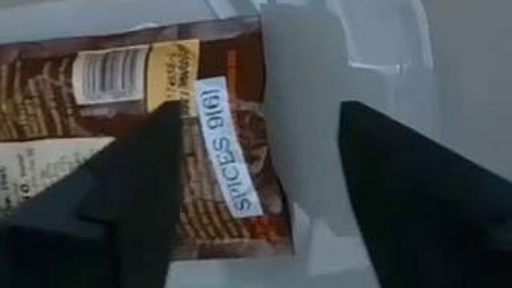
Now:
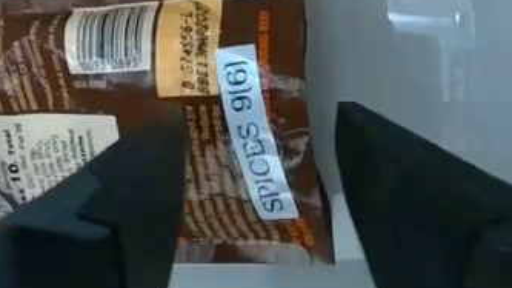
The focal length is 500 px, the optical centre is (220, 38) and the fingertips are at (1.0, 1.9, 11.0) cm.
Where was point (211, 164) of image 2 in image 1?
[192, 172]
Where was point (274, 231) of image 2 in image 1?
[244, 229]
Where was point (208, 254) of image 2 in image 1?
[192, 253]
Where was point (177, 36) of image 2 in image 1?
[164, 71]
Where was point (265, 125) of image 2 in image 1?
[234, 139]
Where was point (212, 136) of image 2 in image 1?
[193, 149]
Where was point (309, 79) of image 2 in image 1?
[268, 102]
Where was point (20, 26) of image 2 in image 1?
[34, 67]
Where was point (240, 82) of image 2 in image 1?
[214, 106]
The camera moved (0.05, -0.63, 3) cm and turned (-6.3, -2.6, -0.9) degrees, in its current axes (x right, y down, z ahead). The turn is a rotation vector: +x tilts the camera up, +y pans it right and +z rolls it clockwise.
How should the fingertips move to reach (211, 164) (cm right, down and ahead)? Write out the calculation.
In image 1: (192, 172)
Lens distortion: small
With the camera's turn undone = (192, 172) rotated by (6.3, 2.6, 0.9) degrees = (213, 114)
Shift in y = 114 - 164 = -50 px
Pixels from centre = 114 - 38 = 76 px
Depth = (focal length · move down - pixels from centre · move ahead) / shift = (500 · (-0.63) - 76 · 3) / (-50) = (-315 - 228) / (-50) = -543 / (-50) = 10.9 cm
Right of the camera = (x - centre x) · depth / focal length = (211 - 220) · 10.9 / 500 = -0.2 cm
Down from the camera = (y - centre y) · depth / focal length = (164 - 38) · 10.9 / 500 = 2.7 cm
From the fingertips = (right, down, depth) - fingertips = (-0.2, 2.7, 10.9) - (1.0, 1.9, 11.0) = (-1.2, 0.8, -0.1) cm
Between the fingers? yes
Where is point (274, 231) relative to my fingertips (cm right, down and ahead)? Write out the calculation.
In image 1: (244, 229)
Lens distortion: small
With the camera's turn undone = (244, 229) rotated by (6.3, 2.6, 0.9) degrees = (263, 169)
Shift in y = 169 - 231 = -62 px
Pixels from centre = 169 - 38 = 131 px
Depth = (focal length · move down - pixels from centre · move ahead) / shift = (500 · (-0.63) - 131 · 3) / (-62) = (-315 - 393) / (-62) = -708 / (-62) = 11.4 cm
Right of the camera = (x - centre x) · depth / focal length = (274 - 220) · 11.4 / 500 = 1.2 cm
Down from the camera = (y - centre y) · depth / focal length = (231 - 38) · 11.4 / 500 = 4.4 cm
From the fingertips = (right, down, depth) - fingertips = (1.2, 4.4, 11.4) - (1.0, 1.9, 11.0) = (0.2, 2.5, 0.4) cm
Between the fingers? no
